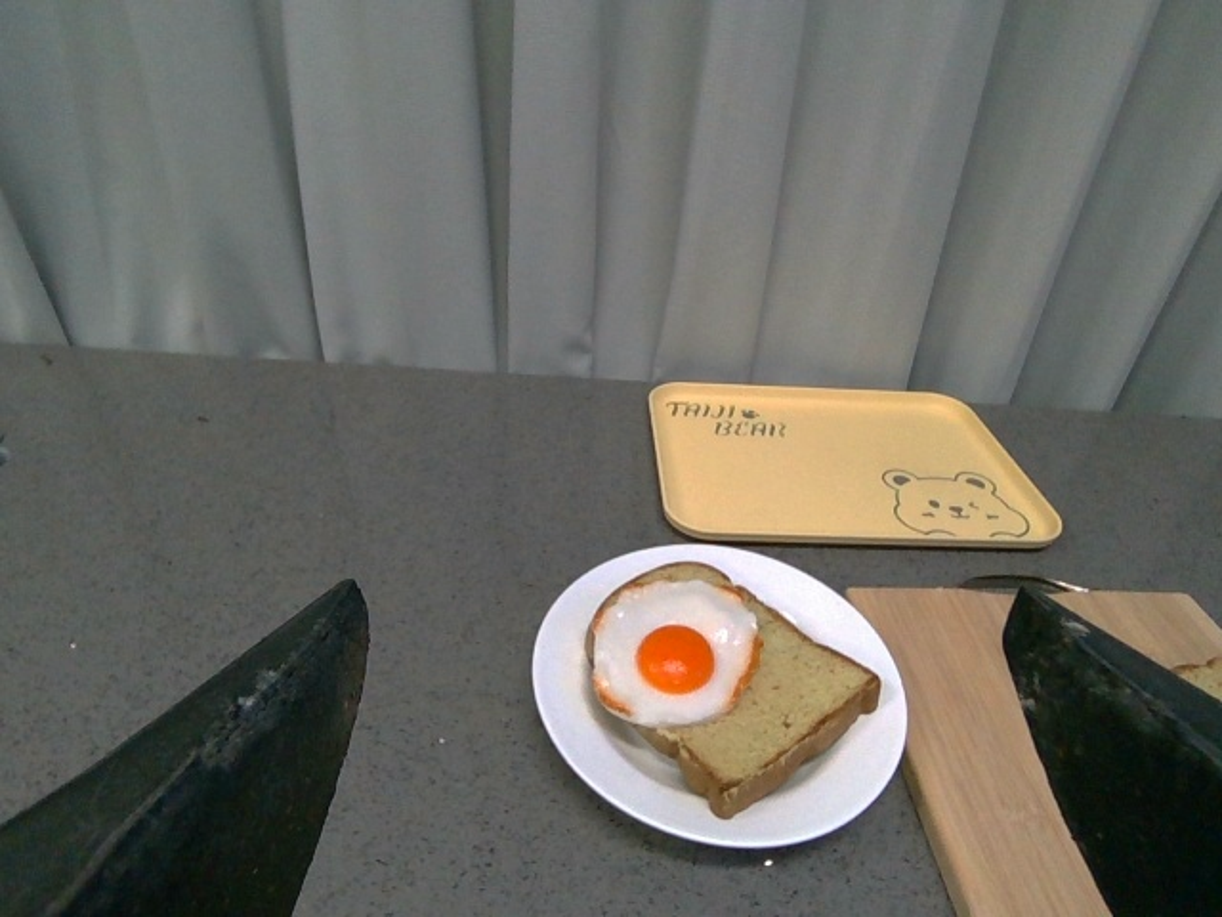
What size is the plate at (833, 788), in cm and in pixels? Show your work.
Real size ≈ 19.5 cm
Edge pixels: (550, 611), (888, 780)
Size in the image = √((888 - 550)² + (780 - 611)²) = 378 px
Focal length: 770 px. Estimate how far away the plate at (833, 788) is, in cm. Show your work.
Depth = focal length × real size / size in the image = 770 × 19.5 / 378 = 39.7 cm
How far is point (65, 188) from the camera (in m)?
0.670
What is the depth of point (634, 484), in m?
0.611
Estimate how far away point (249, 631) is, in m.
0.454
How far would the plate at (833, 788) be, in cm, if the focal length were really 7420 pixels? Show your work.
Depth = focal length × real size / size in the image = 7420 × 19.5 / 378 = 382.8 cm
